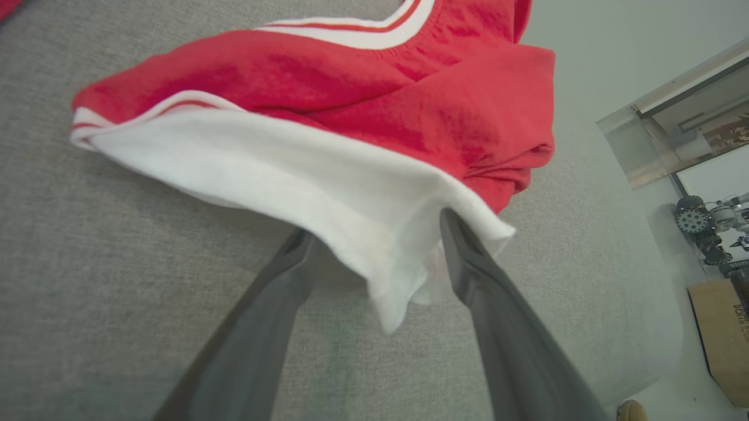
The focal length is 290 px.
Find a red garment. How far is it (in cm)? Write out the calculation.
Position in the image: (440, 95)
Edge pixels: (72, 105), (552, 105)
Size in pixels = 552 - 72 = 480 px
Real size ≈ 24.5 cm
Depth = focal length · real size / size in pixels = 290 · 24.5 / 480 = 14.8 cm
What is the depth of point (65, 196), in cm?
9.4
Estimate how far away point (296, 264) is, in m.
0.079
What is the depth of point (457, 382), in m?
0.162
